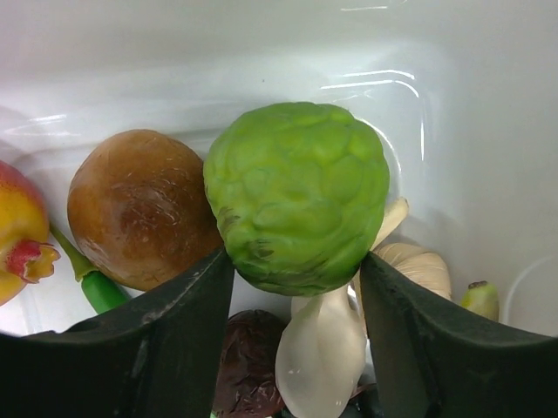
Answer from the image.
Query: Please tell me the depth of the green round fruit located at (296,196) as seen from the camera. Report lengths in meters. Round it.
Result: The camera's distance to the green round fruit located at (296,196) comes out to 0.11 meters.
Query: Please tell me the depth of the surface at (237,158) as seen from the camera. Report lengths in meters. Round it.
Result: The camera's distance to the surface at (237,158) comes out to 0.12 meters.
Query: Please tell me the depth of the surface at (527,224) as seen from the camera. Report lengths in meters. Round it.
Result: The camera's distance to the surface at (527,224) comes out to 0.14 meters.
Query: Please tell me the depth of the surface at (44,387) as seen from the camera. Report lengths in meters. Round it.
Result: The camera's distance to the surface at (44,387) comes out to 0.05 meters.
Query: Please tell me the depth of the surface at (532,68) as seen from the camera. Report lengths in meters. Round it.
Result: The camera's distance to the surface at (532,68) comes out to 0.15 meters.
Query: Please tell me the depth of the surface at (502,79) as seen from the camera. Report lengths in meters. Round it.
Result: The camera's distance to the surface at (502,79) comes out to 0.15 meters.
